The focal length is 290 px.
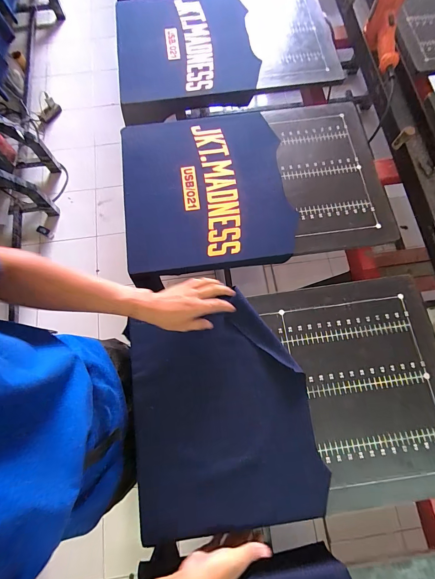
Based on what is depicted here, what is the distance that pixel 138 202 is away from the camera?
0.691m

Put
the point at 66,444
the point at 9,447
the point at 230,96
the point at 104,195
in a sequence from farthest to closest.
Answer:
1. the point at 104,195
2. the point at 230,96
3. the point at 66,444
4. the point at 9,447

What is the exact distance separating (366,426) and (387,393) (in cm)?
7.4

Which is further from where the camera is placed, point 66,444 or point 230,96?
point 230,96

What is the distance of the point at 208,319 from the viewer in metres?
0.580

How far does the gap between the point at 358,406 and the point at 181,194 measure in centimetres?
59.1

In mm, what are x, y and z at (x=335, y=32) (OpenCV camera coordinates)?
(359, -785, 889)

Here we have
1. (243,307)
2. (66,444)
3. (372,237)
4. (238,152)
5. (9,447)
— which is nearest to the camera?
(9,447)

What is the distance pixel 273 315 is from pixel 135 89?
0.912 m

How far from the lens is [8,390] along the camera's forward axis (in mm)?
281

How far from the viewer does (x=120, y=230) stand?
5.602 ft

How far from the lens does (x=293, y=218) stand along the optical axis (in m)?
0.670

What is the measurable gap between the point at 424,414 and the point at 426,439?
0.042 m

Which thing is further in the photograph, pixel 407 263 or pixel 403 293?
pixel 407 263

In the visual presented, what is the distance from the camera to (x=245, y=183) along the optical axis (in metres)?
0.697

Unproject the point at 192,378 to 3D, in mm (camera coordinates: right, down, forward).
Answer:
(-49, 170, 561)

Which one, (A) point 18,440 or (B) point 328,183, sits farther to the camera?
(B) point 328,183

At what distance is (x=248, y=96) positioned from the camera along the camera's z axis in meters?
0.812

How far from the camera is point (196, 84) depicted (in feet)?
2.616

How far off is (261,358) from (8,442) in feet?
1.297

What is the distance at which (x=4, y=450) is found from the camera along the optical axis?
0.269 meters

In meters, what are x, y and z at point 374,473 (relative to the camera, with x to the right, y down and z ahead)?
(0.280, 0.329, 0.518)

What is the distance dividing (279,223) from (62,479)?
0.592 metres
